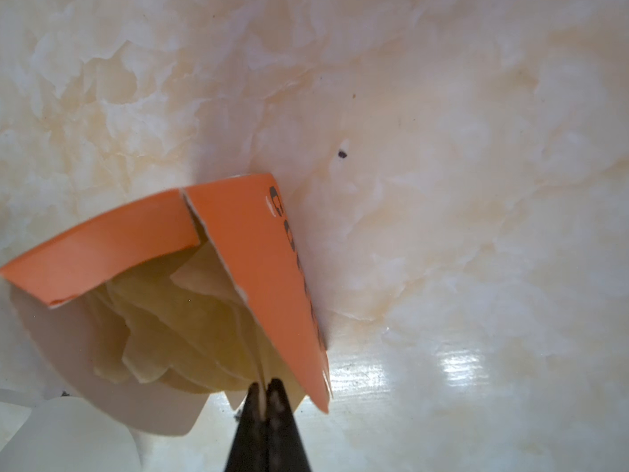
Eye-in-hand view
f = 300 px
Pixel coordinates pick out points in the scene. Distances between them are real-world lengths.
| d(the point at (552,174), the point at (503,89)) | 4.4 centimeters |
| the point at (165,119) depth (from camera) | 16.2 centimeters |
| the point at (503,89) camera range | 15.0 centimeters |
